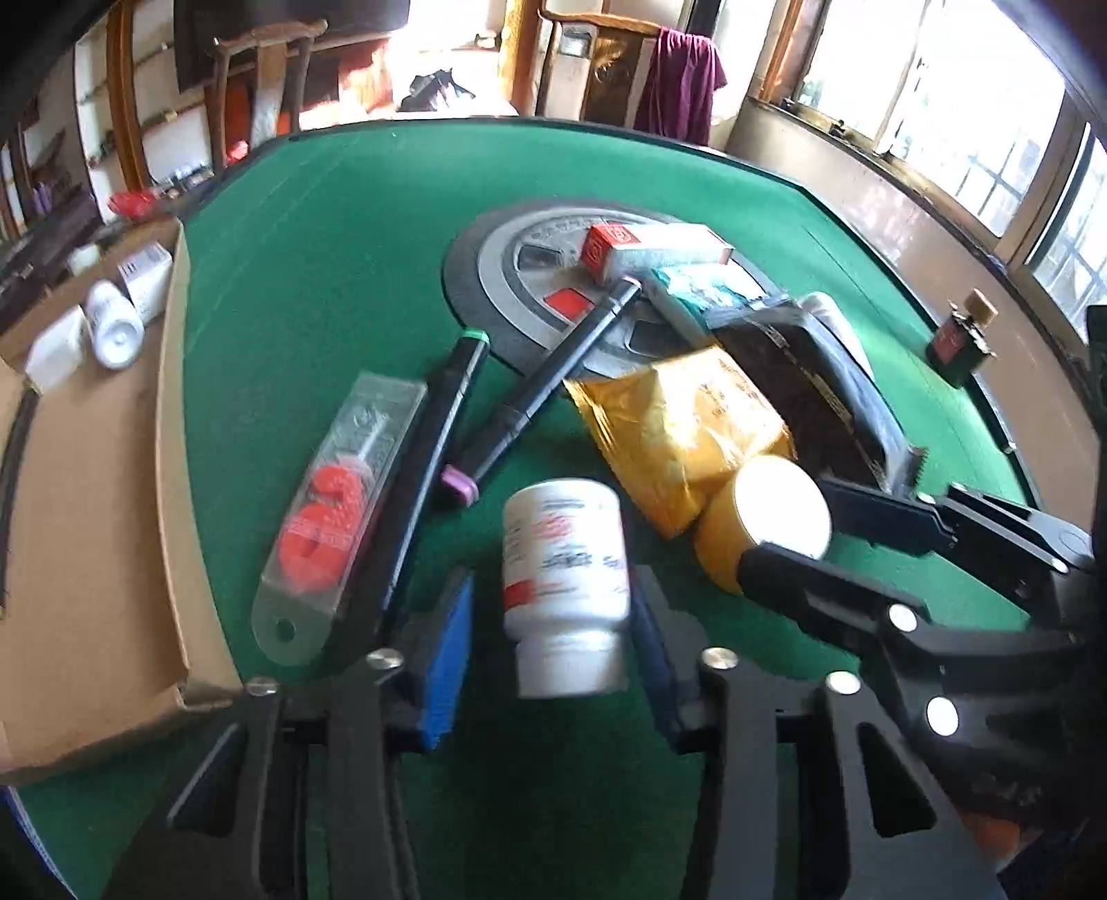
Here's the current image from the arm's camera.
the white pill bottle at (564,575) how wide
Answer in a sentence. My estimate is 0.033 m.
